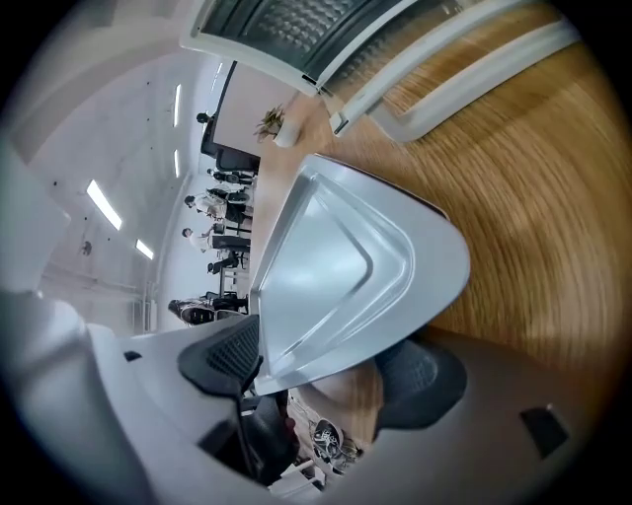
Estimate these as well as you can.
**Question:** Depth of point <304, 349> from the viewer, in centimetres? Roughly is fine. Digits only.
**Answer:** 16

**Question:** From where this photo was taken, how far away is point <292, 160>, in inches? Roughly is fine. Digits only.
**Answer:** 11

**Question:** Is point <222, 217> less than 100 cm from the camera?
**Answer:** no

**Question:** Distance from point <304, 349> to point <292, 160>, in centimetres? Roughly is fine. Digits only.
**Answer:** 32

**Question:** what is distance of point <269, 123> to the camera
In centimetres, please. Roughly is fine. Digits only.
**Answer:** 23

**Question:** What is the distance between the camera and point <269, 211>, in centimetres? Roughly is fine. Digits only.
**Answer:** 35

